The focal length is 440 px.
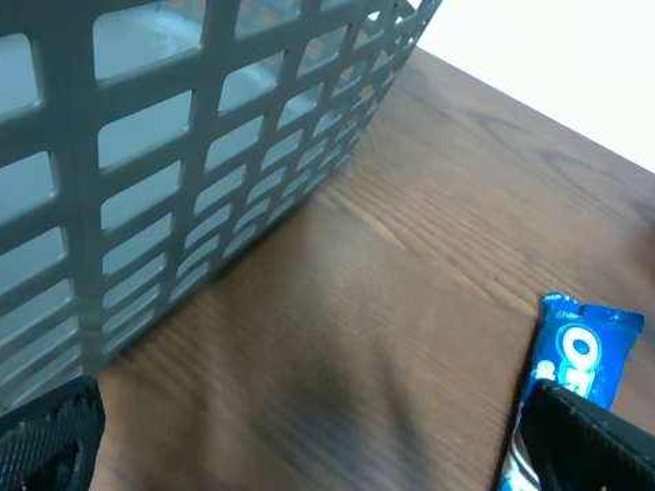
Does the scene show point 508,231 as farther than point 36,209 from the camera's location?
Yes

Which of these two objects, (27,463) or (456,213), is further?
(456,213)

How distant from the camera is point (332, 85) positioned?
17.3 cm

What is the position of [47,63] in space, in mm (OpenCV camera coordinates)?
(-44, -28, 67)

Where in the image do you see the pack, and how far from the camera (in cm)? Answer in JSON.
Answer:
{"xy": [580, 358], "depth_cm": 28.1}

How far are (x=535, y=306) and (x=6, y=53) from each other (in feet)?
1.376

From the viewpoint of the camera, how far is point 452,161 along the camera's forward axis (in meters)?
0.425

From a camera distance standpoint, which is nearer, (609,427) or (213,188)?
(609,427)

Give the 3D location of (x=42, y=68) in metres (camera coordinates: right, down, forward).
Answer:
(-0.044, -0.028, 0.067)

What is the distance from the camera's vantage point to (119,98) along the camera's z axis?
0.084 meters

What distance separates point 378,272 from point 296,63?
0.639 feet

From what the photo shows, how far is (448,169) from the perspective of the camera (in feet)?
1.362

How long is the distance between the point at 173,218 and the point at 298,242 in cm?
16.6

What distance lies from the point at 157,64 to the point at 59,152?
0.084ft

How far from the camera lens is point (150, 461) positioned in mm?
197

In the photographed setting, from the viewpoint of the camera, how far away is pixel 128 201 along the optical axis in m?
0.123

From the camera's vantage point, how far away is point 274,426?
0.224 metres

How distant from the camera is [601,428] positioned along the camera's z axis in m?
0.073
